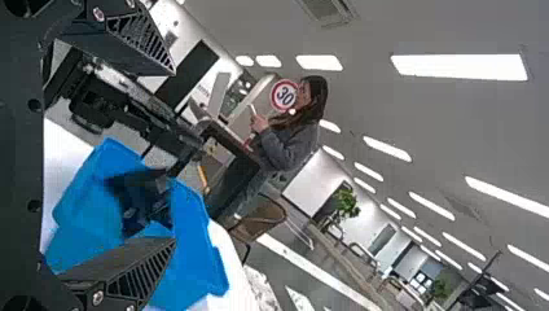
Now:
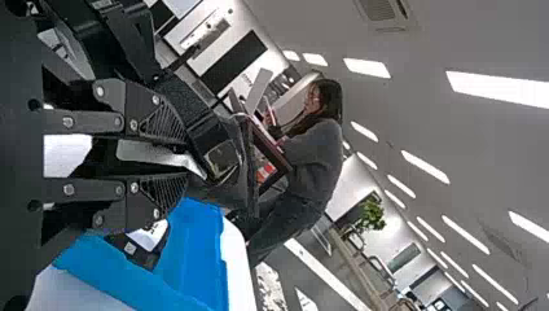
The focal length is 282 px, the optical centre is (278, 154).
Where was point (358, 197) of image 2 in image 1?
[330, 190]
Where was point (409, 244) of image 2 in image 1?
[385, 225]
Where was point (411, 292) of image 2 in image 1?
[393, 270]
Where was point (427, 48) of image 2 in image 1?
[371, 37]
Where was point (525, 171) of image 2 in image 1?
[471, 138]
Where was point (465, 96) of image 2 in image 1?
[411, 78]
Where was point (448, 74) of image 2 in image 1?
[393, 59]
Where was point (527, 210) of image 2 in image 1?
[479, 173]
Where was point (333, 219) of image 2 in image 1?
[310, 215]
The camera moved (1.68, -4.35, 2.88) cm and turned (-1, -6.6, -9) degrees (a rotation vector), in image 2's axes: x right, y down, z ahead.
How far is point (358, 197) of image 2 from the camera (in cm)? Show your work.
Same point in image 1: (330, 190)
Lens distortion: small
Without the rotation = (330, 190) rotated by (1, 6.6, 9) degrees = (358, 196)
Shift in y = 196 - 197 = -1 px, too small to triangulate
Depth by eye ≈ 743.2 cm
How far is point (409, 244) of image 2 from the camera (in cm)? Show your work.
Same point in image 1: (385, 225)
Lens distortion: small
Without the rotation = (385, 225) rotated by (1, 6.6, 9) degrees = (410, 242)
Shift in y = 242 - 244 = -2 px, too small to triangulate
Depth by eye ≈ 732.6 cm
